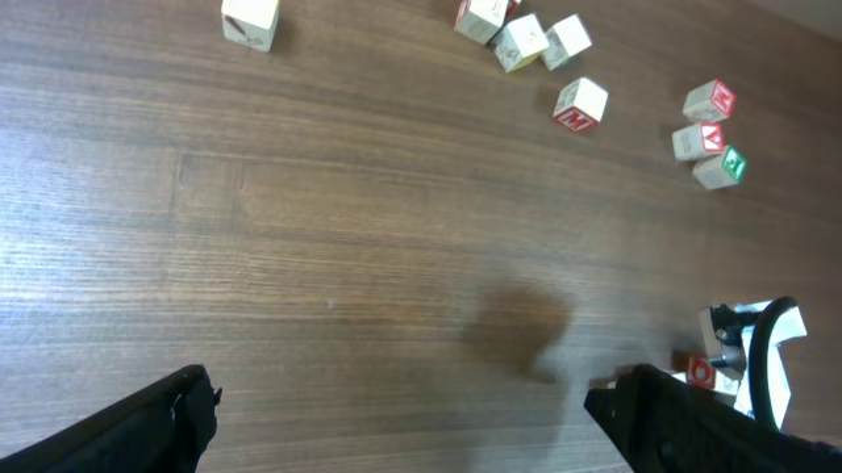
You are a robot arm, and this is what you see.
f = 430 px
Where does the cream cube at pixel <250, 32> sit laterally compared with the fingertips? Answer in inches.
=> left by 4 inches
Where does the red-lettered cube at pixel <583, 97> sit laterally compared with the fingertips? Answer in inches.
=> right by 5 inches
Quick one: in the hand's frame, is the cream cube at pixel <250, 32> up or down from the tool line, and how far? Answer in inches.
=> up by 3 inches
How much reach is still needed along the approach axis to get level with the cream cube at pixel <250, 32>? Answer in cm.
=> 24 centimeters
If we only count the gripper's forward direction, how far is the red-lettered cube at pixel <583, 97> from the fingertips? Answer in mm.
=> 308 millimeters
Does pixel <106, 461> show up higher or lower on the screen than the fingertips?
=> lower
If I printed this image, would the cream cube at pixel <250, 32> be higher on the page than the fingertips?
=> yes
